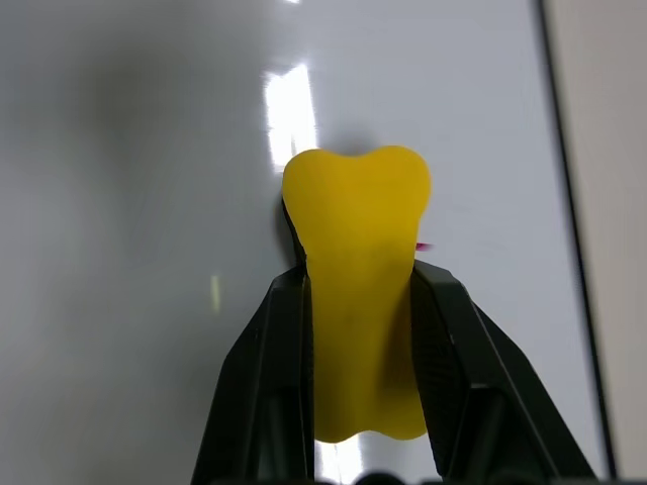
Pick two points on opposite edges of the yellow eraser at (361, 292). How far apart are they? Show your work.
Real size: about 6.3 cm
Endpoints: (354, 155), (368, 429)
Size in the image = sqrt((368 - 354)^2 + (429 - 155)^2) = 274 px
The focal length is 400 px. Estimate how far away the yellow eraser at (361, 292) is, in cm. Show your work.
Depth = focal length * real size / size in the image = 400 * 6.3 / 274 = 9.2 cm
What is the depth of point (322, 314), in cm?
8.8
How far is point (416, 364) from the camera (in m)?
0.09
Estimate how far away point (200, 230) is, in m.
0.10
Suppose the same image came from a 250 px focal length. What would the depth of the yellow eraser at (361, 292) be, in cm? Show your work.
Depth = focal length * real size / size in the image = 250 * 6.3 / 274 = 5.7 cm
